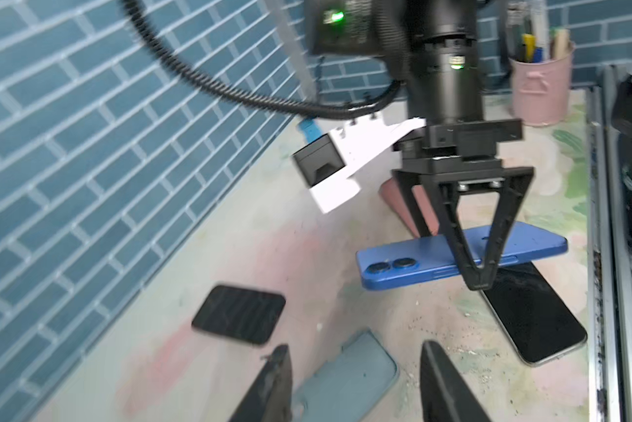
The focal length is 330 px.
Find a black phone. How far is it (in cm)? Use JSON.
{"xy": [545, 331], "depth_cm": 35.9}
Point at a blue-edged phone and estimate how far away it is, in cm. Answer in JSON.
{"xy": [411, 261], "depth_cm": 23.4}
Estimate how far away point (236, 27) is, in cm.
79.6
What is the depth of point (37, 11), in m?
0.497
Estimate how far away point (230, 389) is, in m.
0.431
